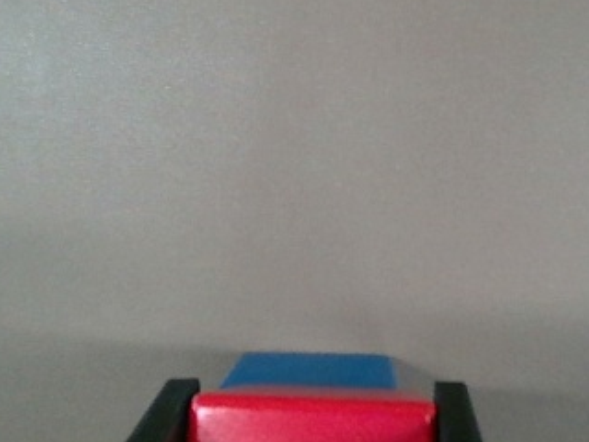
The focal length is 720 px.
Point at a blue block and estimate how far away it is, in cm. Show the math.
Pixel: (271, 367)
Edge pixels: (233, 369), (394, 371)
Size in pixels = √((394 − 233)² + (371 − 369)²) = 161 px
Physical size ≈ 5.0 cm
Depth = focal length × physical size / size in pixels = 720 × 5.0 / 161 = 22.4 cm
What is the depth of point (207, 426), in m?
0.144
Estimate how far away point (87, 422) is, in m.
0.235
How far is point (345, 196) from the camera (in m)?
0.240
